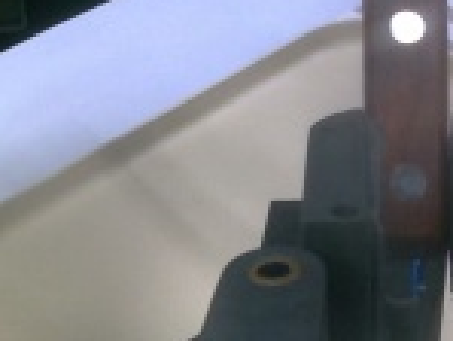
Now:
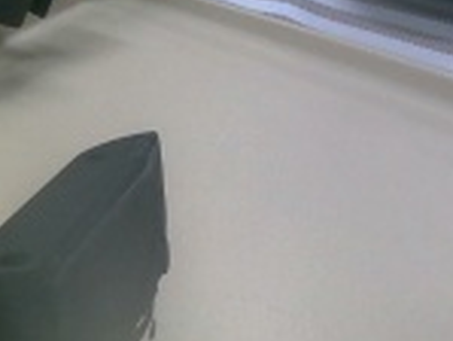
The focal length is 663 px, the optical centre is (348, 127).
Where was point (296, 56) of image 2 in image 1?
out of view
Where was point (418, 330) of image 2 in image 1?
out of view
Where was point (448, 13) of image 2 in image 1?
out of view
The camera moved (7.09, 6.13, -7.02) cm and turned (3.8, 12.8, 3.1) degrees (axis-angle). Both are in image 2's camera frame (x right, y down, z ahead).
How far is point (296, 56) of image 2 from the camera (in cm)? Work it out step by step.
Match in image 1: out of view, so can't triangulate
Depth ≈ 30.4 cm
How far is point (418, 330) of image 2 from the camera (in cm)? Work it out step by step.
Match in image 1: out of view, so can't triangulate
Depth ≈ 17.4 cm
